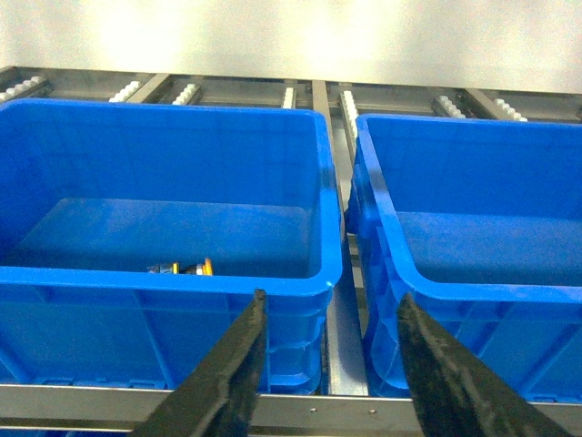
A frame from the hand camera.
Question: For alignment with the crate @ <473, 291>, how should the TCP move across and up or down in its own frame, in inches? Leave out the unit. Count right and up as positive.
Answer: +4.3, -3.5

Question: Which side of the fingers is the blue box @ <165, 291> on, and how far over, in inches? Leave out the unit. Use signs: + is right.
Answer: -3.9

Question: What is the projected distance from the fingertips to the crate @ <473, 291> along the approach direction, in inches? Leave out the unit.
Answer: 4.6

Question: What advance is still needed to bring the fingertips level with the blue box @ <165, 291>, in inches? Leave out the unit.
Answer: 4.5

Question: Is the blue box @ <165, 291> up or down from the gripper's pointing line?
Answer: down

